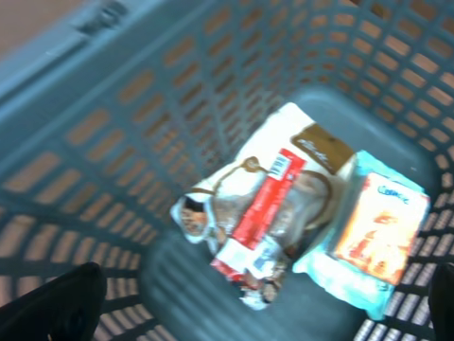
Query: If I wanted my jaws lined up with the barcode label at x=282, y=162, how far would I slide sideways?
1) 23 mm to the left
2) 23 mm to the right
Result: 2) 23 mm to the right
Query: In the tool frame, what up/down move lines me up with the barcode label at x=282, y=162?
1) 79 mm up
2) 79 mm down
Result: 2) 79 mm down
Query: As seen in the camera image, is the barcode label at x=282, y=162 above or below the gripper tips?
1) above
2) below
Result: 1) above
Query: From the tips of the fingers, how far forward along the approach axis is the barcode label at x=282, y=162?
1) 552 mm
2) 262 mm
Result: 2) 262 mm
